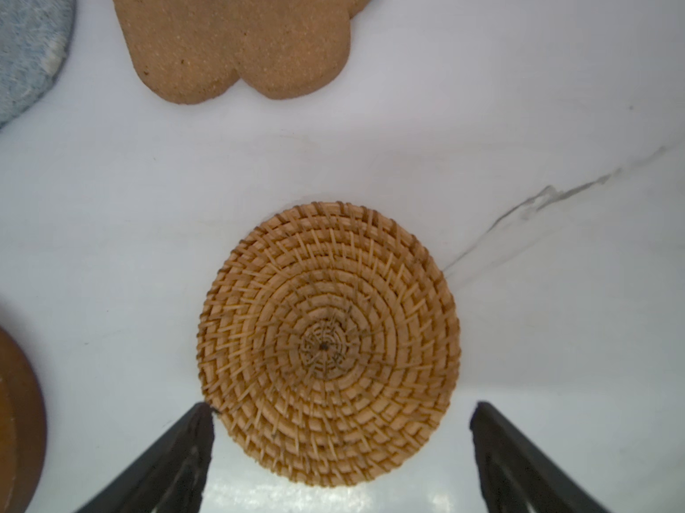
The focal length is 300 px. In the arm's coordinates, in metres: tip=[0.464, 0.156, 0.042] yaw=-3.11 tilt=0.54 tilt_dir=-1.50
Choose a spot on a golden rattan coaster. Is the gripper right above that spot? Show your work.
Golden rattan coaster: at (328, 337)
Where the gripper would land: (344, 396)
Gap right in the image ≈ -0.006 m
Gap up in the image ≈ 0.021 m
Image right, in the arm's axes = (cos(yaw), sin(yaw)) = (cos(-3.11), sin(-3.11)) = (-1.000, -0.032)
Image up, in the arm's axes = (-sin(yaw), cos(yaw)) = (0.032, -1.000)
Move = gap right × image right + gap up × image up = -0.006 × (-1.000, -0.032) + 0.021 × (0.032, -1.000) = (0.007, -0.021) m
Target = tip + move = (0.464, 0.156) + (0.007, -0.021) = (0.471, 0.135) m
Distance to move = √(0.007² + (-0.021)²) = 0.022 m
Lined up (within 0.02 m)? 0.022 ≥ 0.02, so no
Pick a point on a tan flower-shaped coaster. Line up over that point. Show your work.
Tan flower-shaped coaster: at (198, 45)
Where the gripper would land: (344, 396)
Gap right in the image ≈ -0.061 m
Gap up in the image ≈ 0.134 m
Image right, in the arm's axes = (cos(yaw), sin(yaw)) = (cos(-3.11), sin(-3.11)) = (-1.000, -0.032)
Image up, in the arm's axes = (-sin(yaw), cos(yaw)) = (0.032, -1.000)
Move = gap right × image right + gap up × image up = -0.061 × (-1.000, -0.032) + 0.134 × (0.032, -1.000) = (0.065, -0.132) m
Target = tip + move = (0.464, 0.156) + (0.065, -0.132) = (0.529, 0.024) m
Distance to move = √(0.065² + (-0.132)²) = 0.147 m
Lined up to begin with (within 0.02 m)? 0.147 ≥ 0.02, so no
